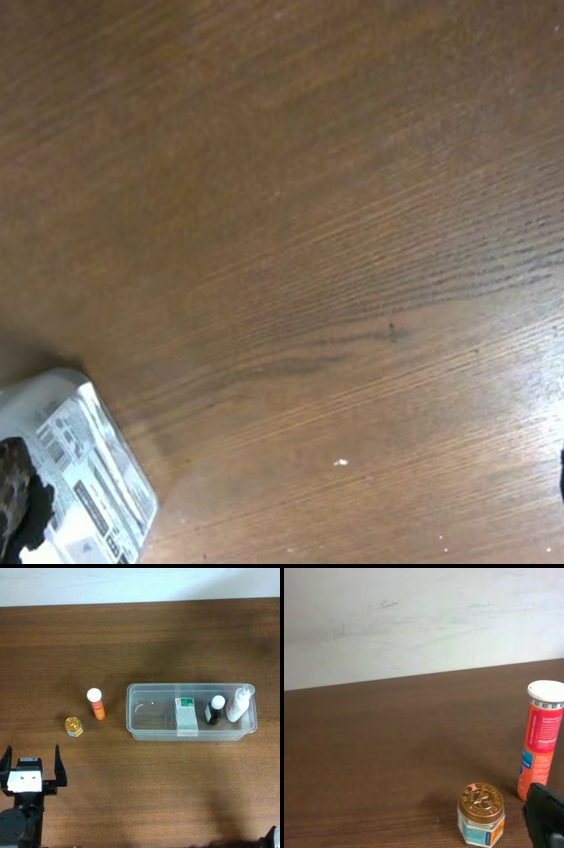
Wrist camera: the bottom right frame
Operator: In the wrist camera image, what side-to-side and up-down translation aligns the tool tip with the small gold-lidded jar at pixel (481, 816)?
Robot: Right by 0.065m, down by 0.105m
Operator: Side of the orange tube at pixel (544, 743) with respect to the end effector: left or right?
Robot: Right
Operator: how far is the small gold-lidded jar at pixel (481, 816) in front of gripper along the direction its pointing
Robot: 0.082m
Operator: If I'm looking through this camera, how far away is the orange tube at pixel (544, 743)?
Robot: 0.233m
